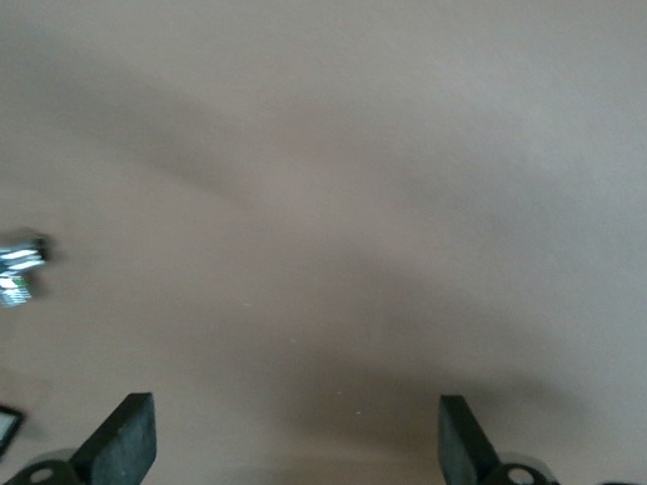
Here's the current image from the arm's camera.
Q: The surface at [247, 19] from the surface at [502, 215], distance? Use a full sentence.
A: The Euclidean distance from the surface at [247, 19] to the surface at [502, 215] measures 192 mm.
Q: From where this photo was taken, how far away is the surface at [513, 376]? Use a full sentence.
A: The camera sees the surface at [513, 376] at a depth of 369 mm.
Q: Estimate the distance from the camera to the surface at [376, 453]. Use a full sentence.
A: The z-distance from the camera to the surface at [376, 453] is 390 mm.
